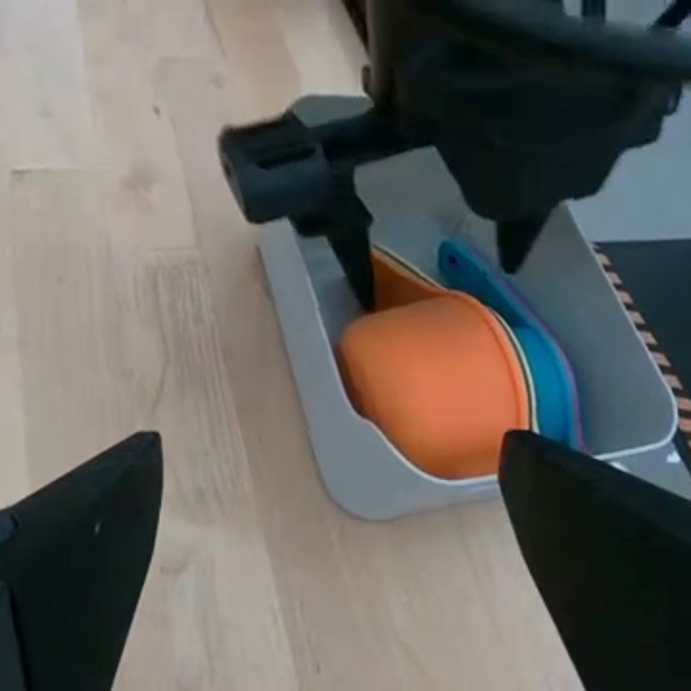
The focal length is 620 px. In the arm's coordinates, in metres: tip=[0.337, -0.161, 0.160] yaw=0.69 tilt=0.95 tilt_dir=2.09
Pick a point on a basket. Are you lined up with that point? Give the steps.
Basket: at (329, 402)
Where the gripper would land if lowered straight down: (194, 616)
Offset right in the image ≈ 0.046 m
Offset up in the image ≈ 0.080 m
Image right, in the arm's axes = (cos(yaw), sin(yaw)) = (cos(0.69), sin(0.69)) = (0.771, 0.637)
Image up, in the arm's axes = (-sin(yaw), cos(yaw)) = (-0.637, 0.771)
Move = offset right * image right + offset up * image up = 0.046 * (0.771, 0.637) + 0.080 * (-0.637, 0.771) = (-0.015, 0.091) m
Target = tip + move = (0.337, -0.161) + (-0.015, 0.091) = (0.322, -0.070) m
Distance to move = sqrt((-0.015)^2 + 0.091^2) = 0.092 m
Lined up (within 0.02 m)? 0.092 >= 0.02, so no
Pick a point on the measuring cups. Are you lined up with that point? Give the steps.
Measuring cups: at (440, 392)
Where the gripper would land if lowered straight down: (194, 616)
Offset right in the image ≈ 0.083 m
Offset up in the image ≈ 0.075 m
Image right, in the arm's axes = (cos(yaw), sin(yaw)) = (cos(0.69), sin(0.69)) = (0.771, 0.637)
Image up, in the arm's axes = (-sin(yaw), cos(yaw)) = (-0.637, 0.771)
Move = offset right * image right + offset up * image up = 0.083 * (0.771, 0.637) + 0.075 * (-0.637, 0.771) = (0.016, 0.111) m
Target = tip + move = (0.337, -0.161) + (0.016, 0.111) = (0.353, -0.050) m
Distance to move = sqrt(0.016^2 + 0.111^2) = 0.112 m
Lined up (within 0.02 m)? 0.112 >= 0.02, so no
